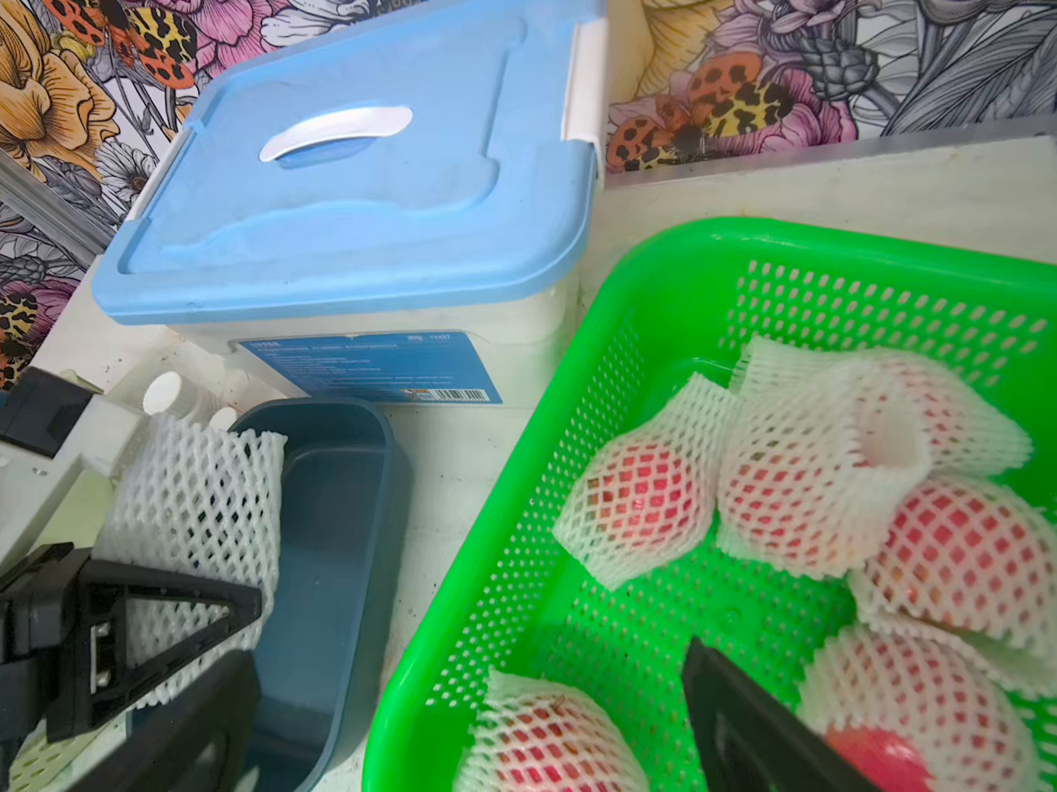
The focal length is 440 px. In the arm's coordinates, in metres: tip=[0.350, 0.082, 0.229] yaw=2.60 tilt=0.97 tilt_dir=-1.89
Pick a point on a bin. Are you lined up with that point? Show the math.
Bin: pixel (382, 548)
Spot straight below the gripper: (578, 662)
Gap right in the image ≈ -0.117 m
Gap up in the image ≈ 0.063 m
Image right, in the arm's axes = (cos(yaw), sin(yaw)) = (cos(2.60), sin(2.60)) = (-0.857, 0.516)
Image up, in the arm's axes = (-sin(yaw), cos(yaw)) = (-0.516, -0.857)
Move = gap right × image right + gap up × image up = -0.117 × (-0.857, 0.516) + 0.063 × (-0.516, -0.857) = (0.068, -0.114) m
Target = tip + move = (0.350, 0.082) + (0.068, -0.114) = (0.418, -0.032) m
Length of the move = √(0.068² + (-0.114)²) = 0.133 m
Lined up (within 0.02 m)? 0.133 ≥ 0.02, so no
